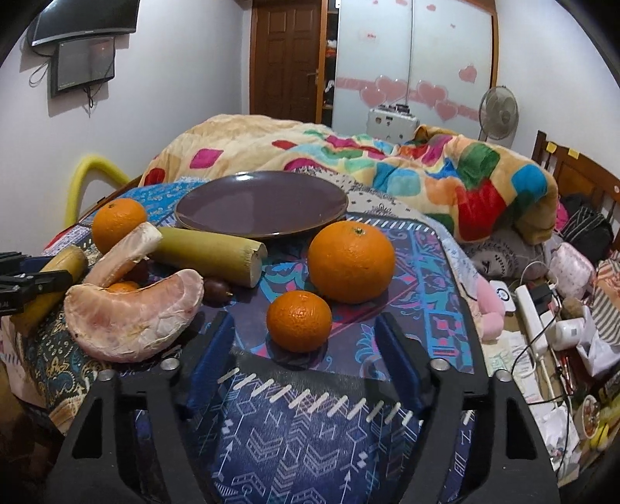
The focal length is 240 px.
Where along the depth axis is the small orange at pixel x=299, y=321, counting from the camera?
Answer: The small orange at pixel x=299, y=321 lies at roughly 11.6 centimeters from the camera.
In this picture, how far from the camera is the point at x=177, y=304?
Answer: The z-distance from the camera to the point at x=177, y=304 is 12.1 centimeters.
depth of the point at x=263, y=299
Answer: The estimated depth of the point at x=263, y=299 from the camera is 16.1 centimeters.
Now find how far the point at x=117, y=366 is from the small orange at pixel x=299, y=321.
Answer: distance from the small orange at pixel x=299, y=321 to the point at x=117, y=366 is roughly 11.7 centimeters
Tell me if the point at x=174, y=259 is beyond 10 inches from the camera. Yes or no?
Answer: no
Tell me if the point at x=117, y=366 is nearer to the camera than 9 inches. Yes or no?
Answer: yes
